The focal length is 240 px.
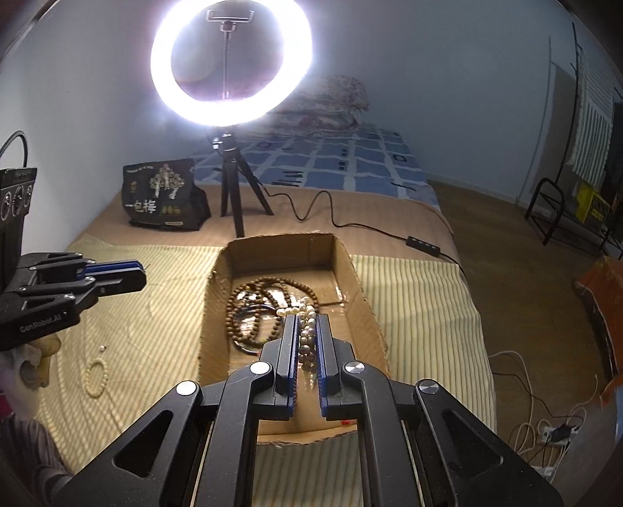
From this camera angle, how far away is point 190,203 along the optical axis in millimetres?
428

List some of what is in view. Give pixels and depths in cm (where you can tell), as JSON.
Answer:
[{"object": "tripod", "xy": [234, 187], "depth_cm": 39.8}, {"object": "pearl necklace", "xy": [306, 332]}, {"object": "small earring", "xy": [102, 347]}, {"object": "cloth", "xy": [156, 312], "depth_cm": 30.9}, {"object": "cream bead bracelet", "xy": [94, 377]}, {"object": "black bag", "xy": [164, 195], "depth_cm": 43.4}]

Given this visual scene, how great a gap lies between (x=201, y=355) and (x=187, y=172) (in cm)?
36.2

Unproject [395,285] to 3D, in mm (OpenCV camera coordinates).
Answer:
(135, 39, 345)

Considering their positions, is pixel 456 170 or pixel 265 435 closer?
pixel 265 435

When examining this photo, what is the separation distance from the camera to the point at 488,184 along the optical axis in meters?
1.36

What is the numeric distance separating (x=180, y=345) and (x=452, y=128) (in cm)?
177.7

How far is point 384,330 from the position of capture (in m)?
0.29

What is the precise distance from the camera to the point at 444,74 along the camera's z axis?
97.3cm

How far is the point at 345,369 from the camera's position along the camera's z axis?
3.02 inches

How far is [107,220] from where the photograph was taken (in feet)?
1.67

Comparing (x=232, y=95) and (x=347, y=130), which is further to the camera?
(x=347, y=130)

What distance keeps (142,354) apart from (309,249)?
11.45 inches

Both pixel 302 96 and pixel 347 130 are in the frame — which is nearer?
pixel 302 96

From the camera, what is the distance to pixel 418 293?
332 mm

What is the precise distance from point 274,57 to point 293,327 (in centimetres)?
36.2

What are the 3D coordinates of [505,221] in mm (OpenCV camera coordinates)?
(1312, -247, 1155)

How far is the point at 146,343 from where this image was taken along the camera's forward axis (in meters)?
0.27
